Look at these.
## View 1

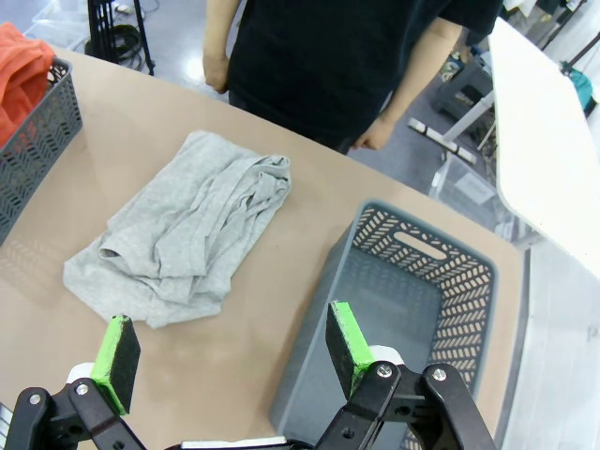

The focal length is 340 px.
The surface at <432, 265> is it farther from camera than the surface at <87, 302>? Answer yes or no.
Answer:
yes
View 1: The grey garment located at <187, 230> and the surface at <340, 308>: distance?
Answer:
Approximately 342 millimeters.
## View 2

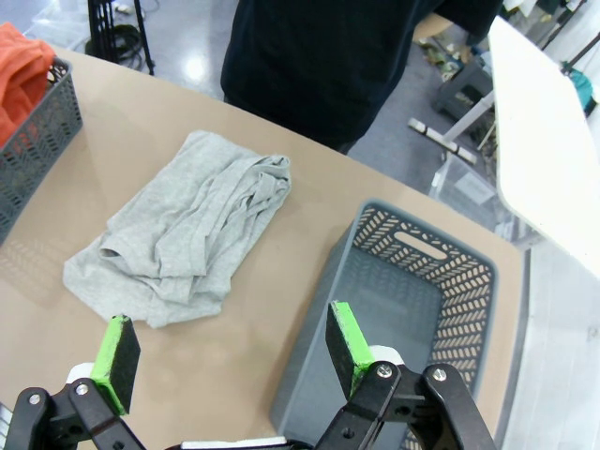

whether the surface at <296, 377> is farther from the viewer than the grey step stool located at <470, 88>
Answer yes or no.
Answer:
no
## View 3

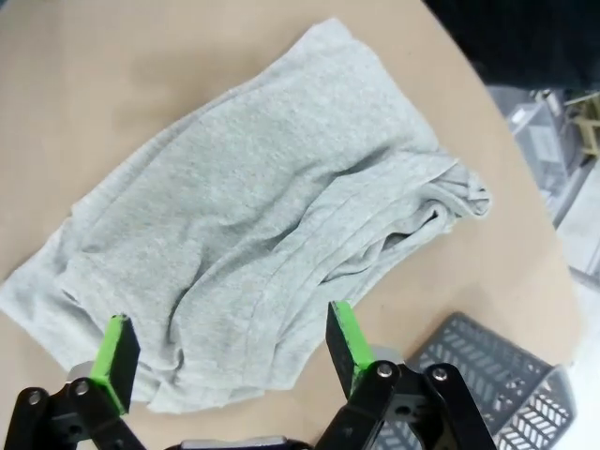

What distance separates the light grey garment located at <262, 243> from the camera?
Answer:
The light grey garment located at <262, 243> sits about 205 millimeters away.
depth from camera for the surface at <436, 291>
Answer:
Estimated at 291 millimeters.
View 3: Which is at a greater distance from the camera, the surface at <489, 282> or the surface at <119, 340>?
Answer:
The surface at <489, 282> lies farther out.
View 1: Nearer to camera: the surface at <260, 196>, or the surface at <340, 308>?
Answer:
Pretty sure it's the surface at <340, 308>.
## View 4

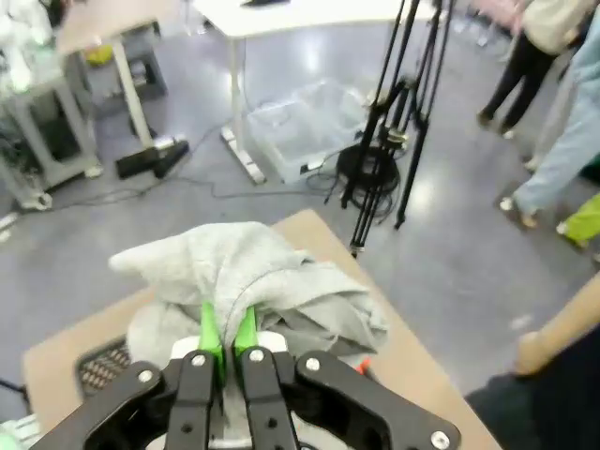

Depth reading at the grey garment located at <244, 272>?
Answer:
The depth is 135 millimeters.
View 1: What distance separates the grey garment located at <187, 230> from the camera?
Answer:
Approximately 424 millimeters.
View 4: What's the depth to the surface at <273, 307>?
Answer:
The surface at <273, 307> sits about 138 millimeters away.
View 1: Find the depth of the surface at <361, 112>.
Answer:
Looks like 645 millimeters.
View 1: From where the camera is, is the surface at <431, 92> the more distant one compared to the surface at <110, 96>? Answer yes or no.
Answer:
yes
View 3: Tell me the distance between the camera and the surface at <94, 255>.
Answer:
Looks like 175 millimeters.
